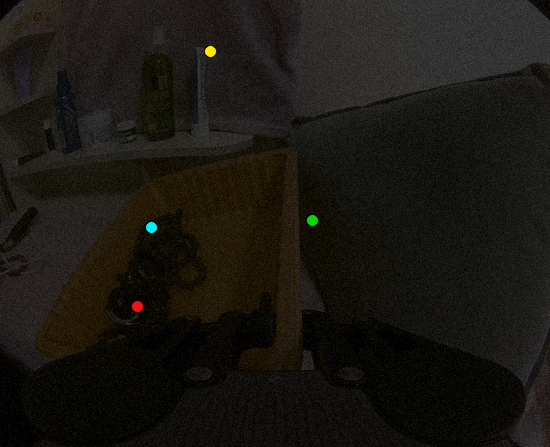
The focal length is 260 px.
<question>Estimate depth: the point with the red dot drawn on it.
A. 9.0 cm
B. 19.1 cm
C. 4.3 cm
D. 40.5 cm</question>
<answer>B</answer>
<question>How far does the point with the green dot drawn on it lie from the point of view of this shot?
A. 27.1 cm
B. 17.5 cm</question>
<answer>A</answer>
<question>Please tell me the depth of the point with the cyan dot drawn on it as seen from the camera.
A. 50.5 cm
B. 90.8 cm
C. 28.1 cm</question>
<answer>C</answer>
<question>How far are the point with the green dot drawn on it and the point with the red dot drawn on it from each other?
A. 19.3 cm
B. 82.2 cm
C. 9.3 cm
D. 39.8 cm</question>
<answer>A</answer>
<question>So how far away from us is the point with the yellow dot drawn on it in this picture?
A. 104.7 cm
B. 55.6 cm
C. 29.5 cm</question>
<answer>C</answer>
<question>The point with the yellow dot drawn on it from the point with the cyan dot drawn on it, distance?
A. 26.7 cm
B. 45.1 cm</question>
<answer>A</answer>
